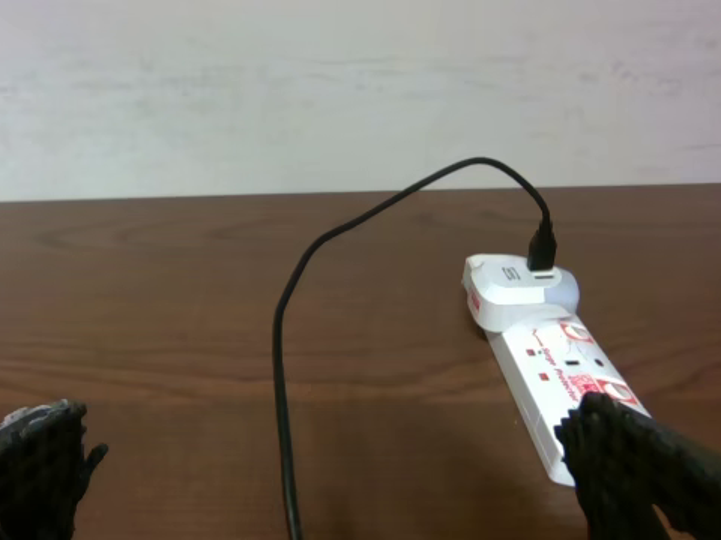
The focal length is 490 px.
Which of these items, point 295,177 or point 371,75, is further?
point 295,177

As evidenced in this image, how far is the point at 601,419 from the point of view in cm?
8.7

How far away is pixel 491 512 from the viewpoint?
258mm

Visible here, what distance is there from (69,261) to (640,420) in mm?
518

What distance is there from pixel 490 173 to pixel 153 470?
50.2 cm

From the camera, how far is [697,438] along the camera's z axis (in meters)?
0.303

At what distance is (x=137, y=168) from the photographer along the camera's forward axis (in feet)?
1.924

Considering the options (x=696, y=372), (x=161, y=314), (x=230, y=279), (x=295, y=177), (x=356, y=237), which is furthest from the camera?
(x=295, y=177)

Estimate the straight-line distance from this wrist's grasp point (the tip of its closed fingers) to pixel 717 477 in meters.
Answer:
0.062

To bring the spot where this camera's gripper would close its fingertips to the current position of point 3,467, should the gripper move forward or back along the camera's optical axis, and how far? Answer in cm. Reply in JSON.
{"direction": "back", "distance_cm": 2.8}

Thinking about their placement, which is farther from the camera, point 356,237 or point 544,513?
point 356,237

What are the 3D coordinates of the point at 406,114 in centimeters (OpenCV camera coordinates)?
(5.2, -18.0, 57.1)

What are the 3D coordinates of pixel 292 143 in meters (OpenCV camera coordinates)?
(-0.083, -0.153, 0.581)

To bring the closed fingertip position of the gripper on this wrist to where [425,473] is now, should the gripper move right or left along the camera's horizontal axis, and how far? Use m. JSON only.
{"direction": "right", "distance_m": 0.045}

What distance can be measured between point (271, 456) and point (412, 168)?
416mm

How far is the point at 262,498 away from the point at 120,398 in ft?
0.424

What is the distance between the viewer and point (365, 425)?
30.3 cm

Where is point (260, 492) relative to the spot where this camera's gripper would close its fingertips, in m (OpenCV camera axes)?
(-0.045, 0.087, 0.166)

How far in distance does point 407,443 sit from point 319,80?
1.352 ft

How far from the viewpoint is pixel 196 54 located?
1.718 ft

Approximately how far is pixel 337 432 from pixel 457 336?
5.06 inches

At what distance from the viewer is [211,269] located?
0.453 meters

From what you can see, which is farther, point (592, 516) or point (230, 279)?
point (230, 279)

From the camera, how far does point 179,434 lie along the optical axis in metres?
0.292

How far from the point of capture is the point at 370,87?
1.812 feet

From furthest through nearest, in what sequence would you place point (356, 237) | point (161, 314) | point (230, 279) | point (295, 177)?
point (295, 177) > point (356, 237) > point (230, 279) > point (161, 314)

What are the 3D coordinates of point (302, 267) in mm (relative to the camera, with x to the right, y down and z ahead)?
(-55, -2, 452)
